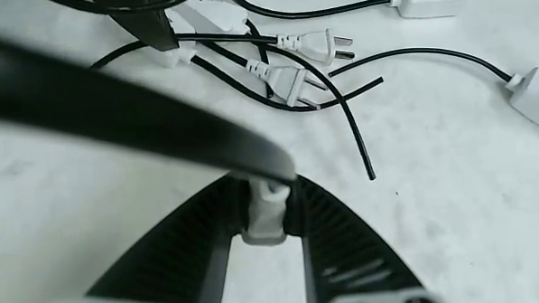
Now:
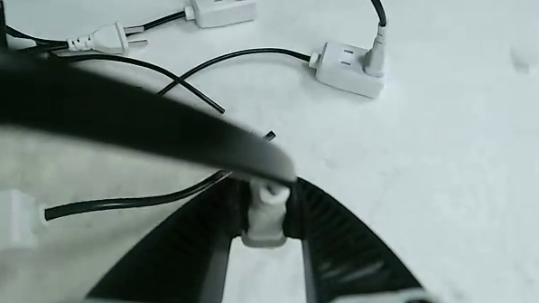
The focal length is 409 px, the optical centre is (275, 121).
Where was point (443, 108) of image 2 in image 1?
out of view
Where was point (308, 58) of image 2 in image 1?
[508, 78]
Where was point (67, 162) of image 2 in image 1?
[248, 105]
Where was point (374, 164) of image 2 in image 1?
out of view
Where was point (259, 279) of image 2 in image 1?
hidden
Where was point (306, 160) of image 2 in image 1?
[479, 185]
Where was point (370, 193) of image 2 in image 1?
out of view
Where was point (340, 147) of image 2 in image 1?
[519, 185]
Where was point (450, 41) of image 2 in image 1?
out of view
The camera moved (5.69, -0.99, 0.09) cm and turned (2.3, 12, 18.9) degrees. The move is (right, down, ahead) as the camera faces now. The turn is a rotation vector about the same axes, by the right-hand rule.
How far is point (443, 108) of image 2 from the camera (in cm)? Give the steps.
Match in image 1: out of view, so can't triangulate
Depth ~ 30.0 cm
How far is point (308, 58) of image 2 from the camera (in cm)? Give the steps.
Match in image 1: (508, 78)
Lens distortion: small
Corrected for the turn = (508, 78) rotated by (-2.3, -12, -18.9) degrees = (385, 44)
Disparity in x = 385 - 308 = 77 px
Pixels from centre = 385 - 275 = 110 px
Depth = (focal length * move right - pixels from centre * move ahead) / disparity = (409 * 5.69 - 110 * 0.09) / 77 = (2327.21 - 9.9) / 77 = 2317.31 / 77 = 30.1 cm
